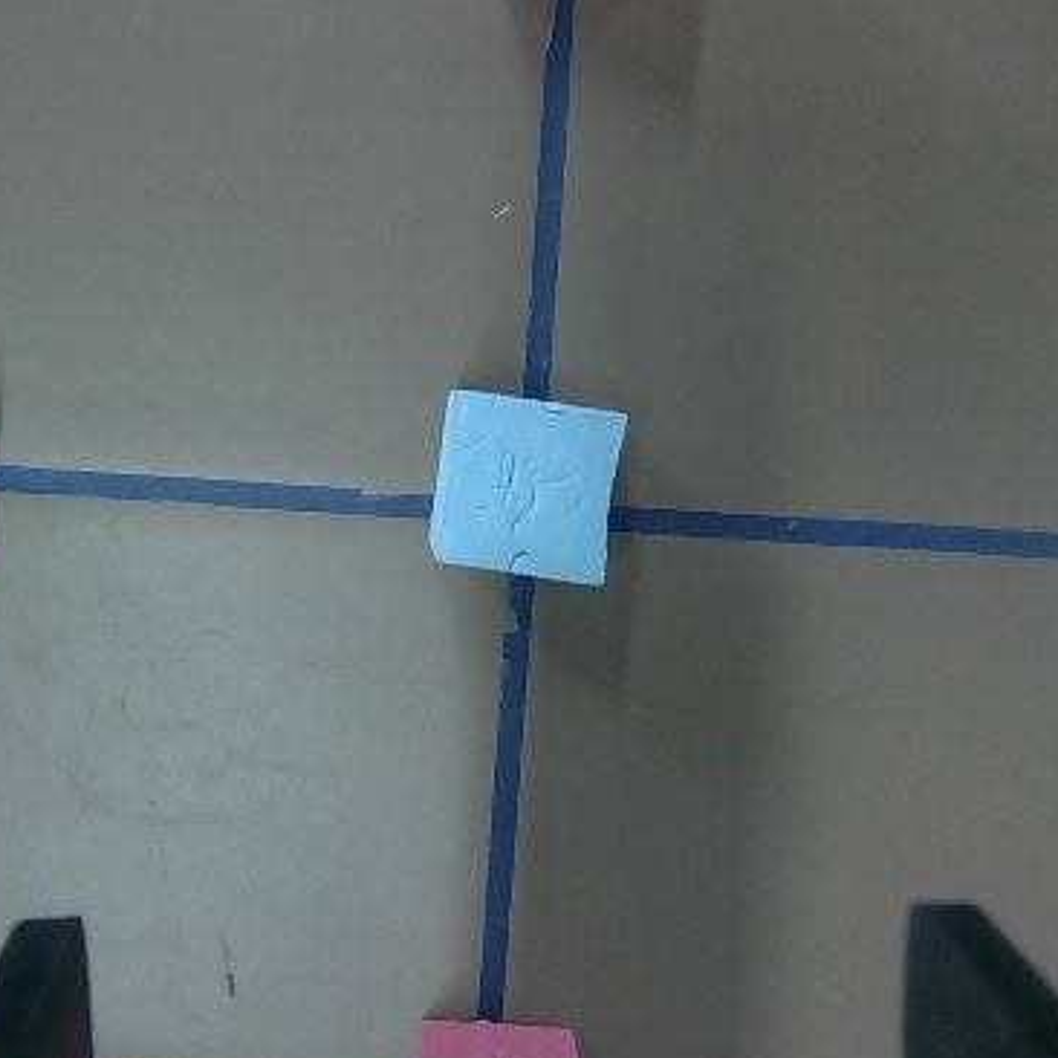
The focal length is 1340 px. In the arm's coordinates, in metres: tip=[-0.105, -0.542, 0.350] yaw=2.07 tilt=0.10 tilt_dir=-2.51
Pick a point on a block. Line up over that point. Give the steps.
Block: at (527, 466)
Spot straight below the gripper: (437, 599)
Offset right in the image ≈ 0.030 m
Offset up in the image ≈ 0.052 m
Image right, in the arm's axes = (cos(yaw), sin(yaw)) = (cos(2.07), sin(2.07)) = (-0.479, 0.878)
Image up, in the arm's axes = (-sin(yaw), cos(yaw)) = (-0.878, -0.479)
Move = offset right × image right + offset up × image up = 0.030 × (-0.479, 0.878) + 0.052 × (-0.878, -0.479) = (-0.060, 0.001) m
Goal = tip + move = (-0.105, -0.542) + (-0.060, 0.001) = (-0.165, -0.541) m
Length of the move = √((-0.060)² + 0.001²) = 0.060 m
Lined up already (within 0.02 m)? 0.060 ≥ 0.02, so no
